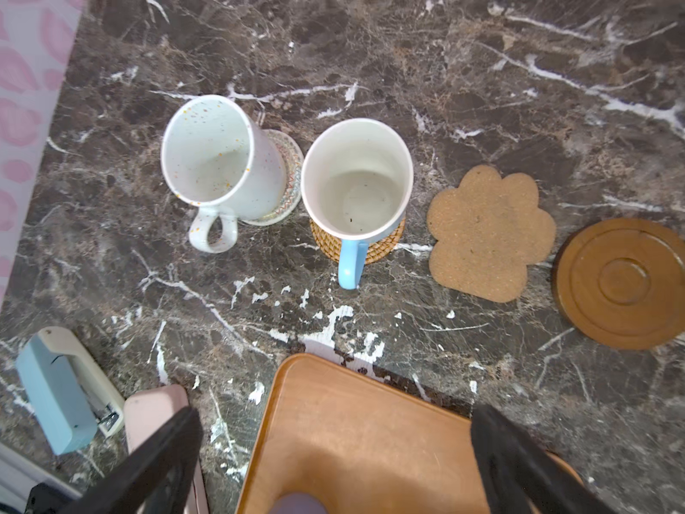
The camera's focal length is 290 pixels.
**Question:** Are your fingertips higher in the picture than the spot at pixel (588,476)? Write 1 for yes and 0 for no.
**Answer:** 1

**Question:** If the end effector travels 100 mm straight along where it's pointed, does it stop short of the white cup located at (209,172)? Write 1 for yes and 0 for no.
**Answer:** 1

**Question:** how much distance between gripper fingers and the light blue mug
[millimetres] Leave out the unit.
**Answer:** 200

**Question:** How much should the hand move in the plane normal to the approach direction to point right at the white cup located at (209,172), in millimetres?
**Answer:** 132 left, then 24 up

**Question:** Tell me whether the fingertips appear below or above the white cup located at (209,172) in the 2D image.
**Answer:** below

